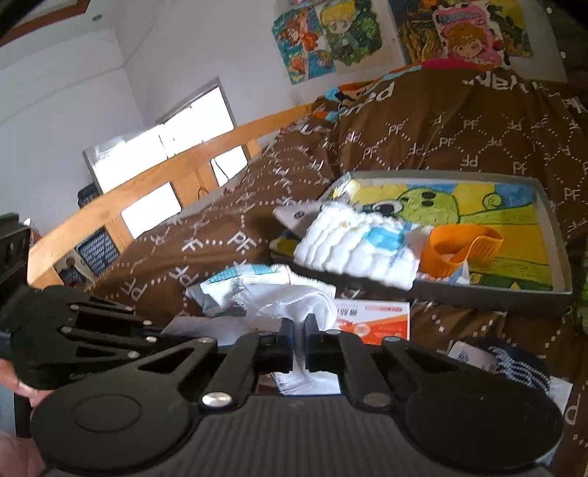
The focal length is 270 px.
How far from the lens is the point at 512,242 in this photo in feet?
0.879

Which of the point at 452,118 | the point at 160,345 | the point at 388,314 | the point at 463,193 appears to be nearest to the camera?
the point at 160,345

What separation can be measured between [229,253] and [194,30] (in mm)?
1736

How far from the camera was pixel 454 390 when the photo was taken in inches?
2.10

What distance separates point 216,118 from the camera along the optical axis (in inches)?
62.66

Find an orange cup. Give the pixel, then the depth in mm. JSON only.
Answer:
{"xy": [459, 250], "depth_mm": 252}

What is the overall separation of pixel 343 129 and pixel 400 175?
23.0 cm

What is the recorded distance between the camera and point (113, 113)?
180.4cm

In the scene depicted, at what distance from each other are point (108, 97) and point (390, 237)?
8.903 feet

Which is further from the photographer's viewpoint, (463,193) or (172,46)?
(172,46)

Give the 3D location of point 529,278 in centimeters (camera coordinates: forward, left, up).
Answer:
(21.8, -25.5, -2.6)

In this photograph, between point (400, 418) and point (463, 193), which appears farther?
point (463, 193)

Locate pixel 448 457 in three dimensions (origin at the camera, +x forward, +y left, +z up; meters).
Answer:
(0.034, -0.028, -0.038)

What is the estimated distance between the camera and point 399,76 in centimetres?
58.0

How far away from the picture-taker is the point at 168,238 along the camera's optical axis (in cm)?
42.8

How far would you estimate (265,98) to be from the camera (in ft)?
4.238

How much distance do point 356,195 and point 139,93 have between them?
2.489 m

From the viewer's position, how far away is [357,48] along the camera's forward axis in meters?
0.879
